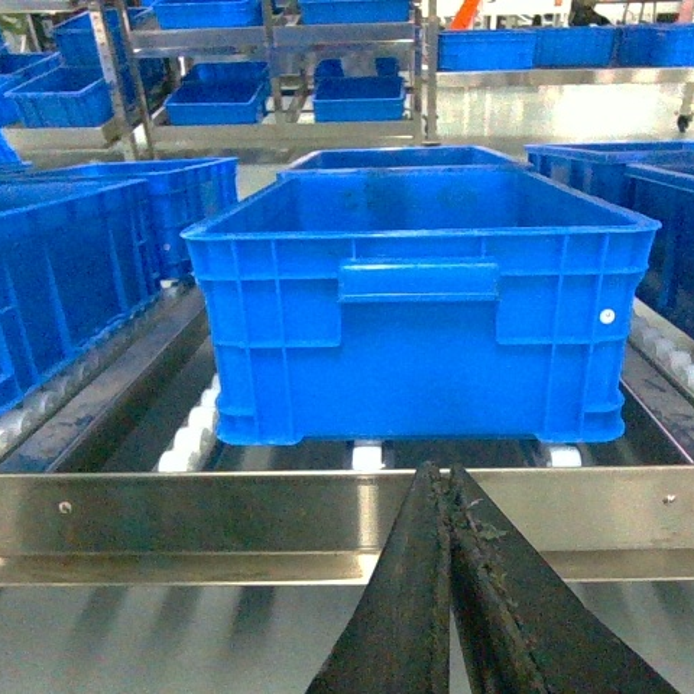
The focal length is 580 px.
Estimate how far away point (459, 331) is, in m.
0.397
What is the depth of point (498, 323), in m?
0.391
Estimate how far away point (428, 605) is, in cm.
6.7
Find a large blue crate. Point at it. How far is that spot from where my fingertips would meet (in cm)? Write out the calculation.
Where the fingertips would meet: pixel (432, 489), depth ~ 10.1 cm
Large blue crate: pixel (443, 302), depth ~ 38.8 cm
Forward = object depth - fingertip depth = 38.8 - 10.1 = 28.7 cm
Right of the fingertips ~ 3.2 cm
Down from the fingertips ~ -6.0 cm
Total distance = sqrt(forward**2 + right**2 + down**2) = sqrt(28.7**2 + 3.2**2 + (-6.0)**2) = 29.5 cm
